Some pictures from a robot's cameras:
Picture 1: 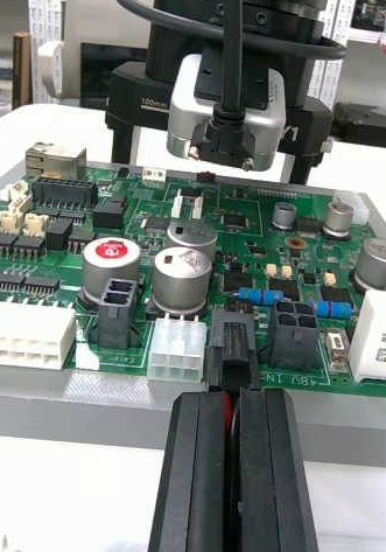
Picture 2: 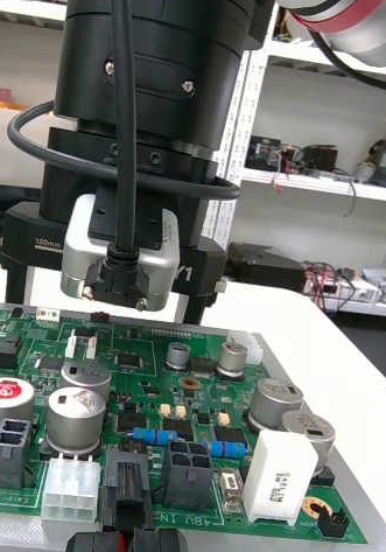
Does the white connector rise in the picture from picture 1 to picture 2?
no
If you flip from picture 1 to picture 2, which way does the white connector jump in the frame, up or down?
down
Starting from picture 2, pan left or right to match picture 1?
left
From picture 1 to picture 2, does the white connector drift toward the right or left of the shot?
left
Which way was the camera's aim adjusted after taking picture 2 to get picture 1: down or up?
down
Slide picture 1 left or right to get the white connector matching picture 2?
left
